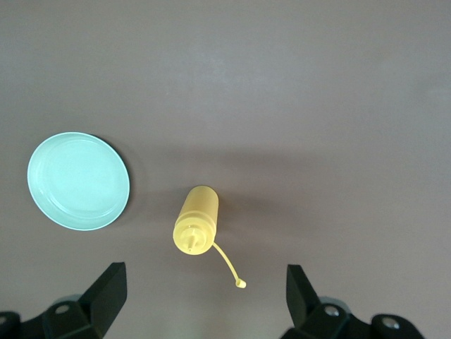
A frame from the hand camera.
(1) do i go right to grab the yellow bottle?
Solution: nope
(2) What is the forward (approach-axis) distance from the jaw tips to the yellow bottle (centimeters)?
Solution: 22.6 cm
